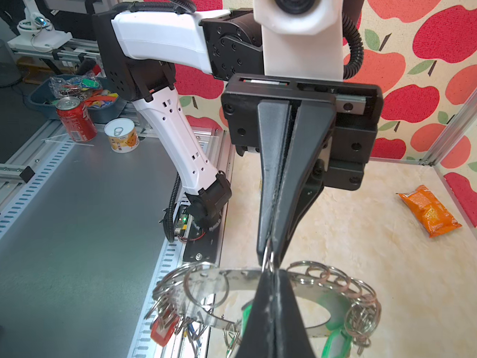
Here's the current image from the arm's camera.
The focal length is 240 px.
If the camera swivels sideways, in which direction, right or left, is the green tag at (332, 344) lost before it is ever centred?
Left
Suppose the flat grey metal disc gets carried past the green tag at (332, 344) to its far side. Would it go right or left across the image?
Right
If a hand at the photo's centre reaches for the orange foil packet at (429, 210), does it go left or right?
Right
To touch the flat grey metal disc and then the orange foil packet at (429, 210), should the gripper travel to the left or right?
Right
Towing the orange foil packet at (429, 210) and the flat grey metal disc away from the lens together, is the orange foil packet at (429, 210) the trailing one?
No
